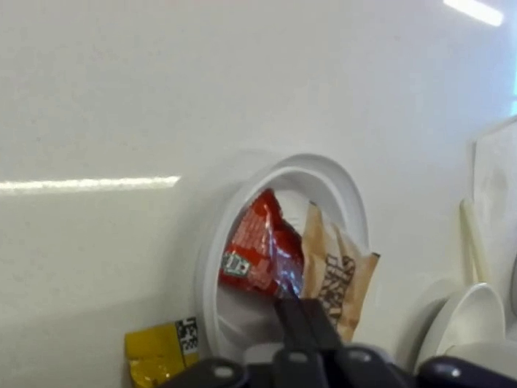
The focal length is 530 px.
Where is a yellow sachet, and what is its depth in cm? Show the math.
Location: (155, 358)
Edges: (128, 366), (197, 348)
Size in pixels = sqrt((197 - 128)**2 + (366 - 348)**2) = 71 px
True size ~ 2.4 cm
Distance from the camera = focal length * true size / size in pixels = 530 * 2.4 / 71 = 17.9 cm
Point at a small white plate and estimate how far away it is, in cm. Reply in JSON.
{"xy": [248, 318], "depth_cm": 18.6}
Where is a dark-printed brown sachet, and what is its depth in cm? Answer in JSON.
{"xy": [334, 263], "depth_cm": 19.6}
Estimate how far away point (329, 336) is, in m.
0.14
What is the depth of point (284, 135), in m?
0.20
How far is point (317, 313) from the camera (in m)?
0.15
